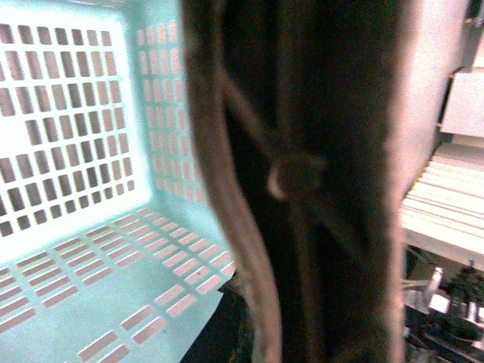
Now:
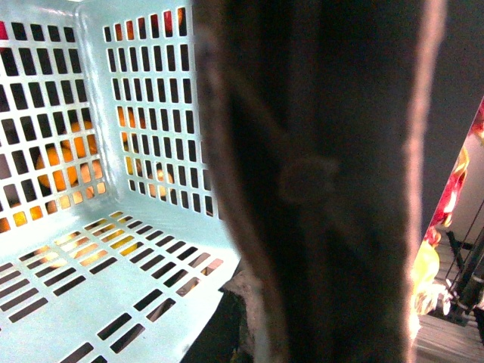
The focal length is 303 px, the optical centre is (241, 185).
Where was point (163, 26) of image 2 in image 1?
out of view
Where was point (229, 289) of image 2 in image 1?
on the gripper
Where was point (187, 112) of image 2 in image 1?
out of view
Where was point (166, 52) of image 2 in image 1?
out of view
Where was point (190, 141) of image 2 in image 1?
out of view
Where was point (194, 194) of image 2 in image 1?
out of view
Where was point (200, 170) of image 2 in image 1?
out of view
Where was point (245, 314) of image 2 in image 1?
on the gripper
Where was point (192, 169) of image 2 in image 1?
out of view
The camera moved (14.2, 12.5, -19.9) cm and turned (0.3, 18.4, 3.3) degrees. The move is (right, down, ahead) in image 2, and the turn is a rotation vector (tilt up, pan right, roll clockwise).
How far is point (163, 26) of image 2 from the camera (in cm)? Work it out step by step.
Same point in image 1: out of view, so can't triangulate
Estimated depth ≈ 24.5 cm
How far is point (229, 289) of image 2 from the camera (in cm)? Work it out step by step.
Same point in image 1: it moves with the camera, so can't triangulate
Estimated depth ≈ 8.1 cm
